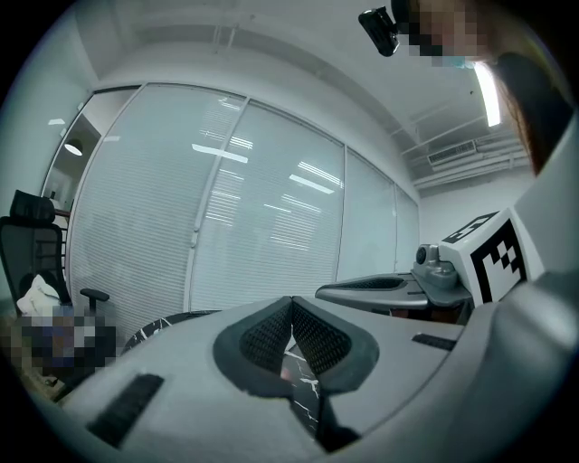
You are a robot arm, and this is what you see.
Q: ok so the spot at 406,203 and the spot at 194,135, which one is further away from the camera in this shot
Tell me briefly.
A: The spot at 406,203 lies farther out.
Q: 210 cm: is the spot at 326,140 farther than that from the camera? Return a boolean.
A: false
Q: I need the actual distance from the spot at 194,135 to the spot at 293,305, not the on-screen one. Tell me briefly.
A: It comes to 118.2 cm.
Q: Find the real distance, not the image one, between the spot at 333,133 and the spot at 406,203. Tell me briefly.
A: Roughly 167.5 cm.
Q: I'm checking: the spot at 333,133 further than 180 cm from the camera? Return a boolean.
A: false
Q: How long would a straight line from the spot at 326,140 to the spot at 283,163 be? Tell me briefly.
A: Looks like 60.4 cm.
Q: Along the camera's optical axis, how much farther is the spot at 218,182 than the spot at 293,305? Tell me briefly.
A: By about 69.3 cm.
Q: Compute the depth of the spot at 283,163 in camera coordinates. Tell me briefly.
A: 99.2 cm.
